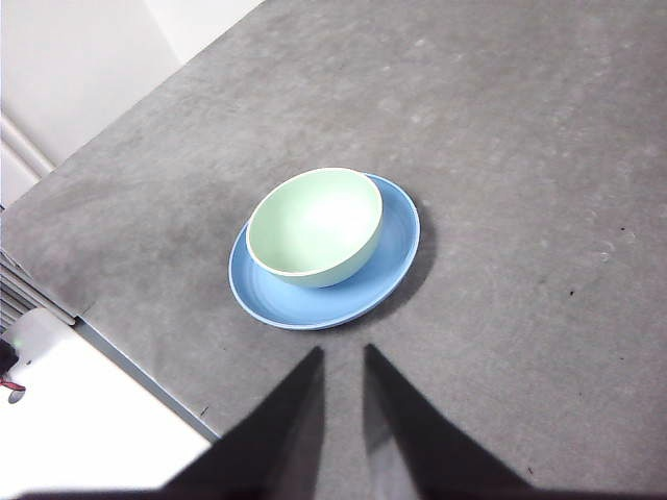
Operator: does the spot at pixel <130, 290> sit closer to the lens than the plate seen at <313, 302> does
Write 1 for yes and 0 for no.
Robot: 0
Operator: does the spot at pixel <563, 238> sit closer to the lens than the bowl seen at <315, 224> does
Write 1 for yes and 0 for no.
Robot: 1
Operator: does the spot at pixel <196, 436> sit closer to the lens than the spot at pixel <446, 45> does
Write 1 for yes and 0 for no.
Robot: 1
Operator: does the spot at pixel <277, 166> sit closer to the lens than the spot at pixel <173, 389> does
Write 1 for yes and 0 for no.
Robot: 0
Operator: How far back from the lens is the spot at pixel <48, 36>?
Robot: ~124.9 cm.
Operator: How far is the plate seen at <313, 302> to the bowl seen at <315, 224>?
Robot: ~9.1 cm.
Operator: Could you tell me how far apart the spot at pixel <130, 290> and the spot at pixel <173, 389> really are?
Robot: ~15.4 cm.
